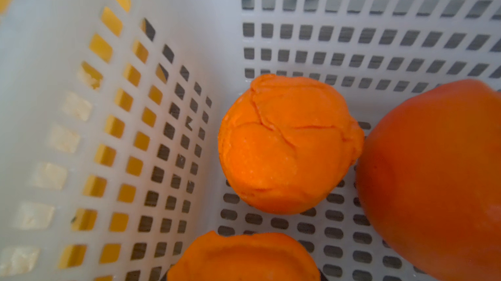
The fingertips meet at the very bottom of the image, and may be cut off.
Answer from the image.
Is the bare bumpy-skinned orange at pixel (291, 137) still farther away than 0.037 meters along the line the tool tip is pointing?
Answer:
nope
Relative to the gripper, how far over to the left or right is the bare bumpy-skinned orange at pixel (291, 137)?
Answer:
Something like 0.017 meters to the right.
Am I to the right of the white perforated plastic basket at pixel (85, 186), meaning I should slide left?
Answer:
yep
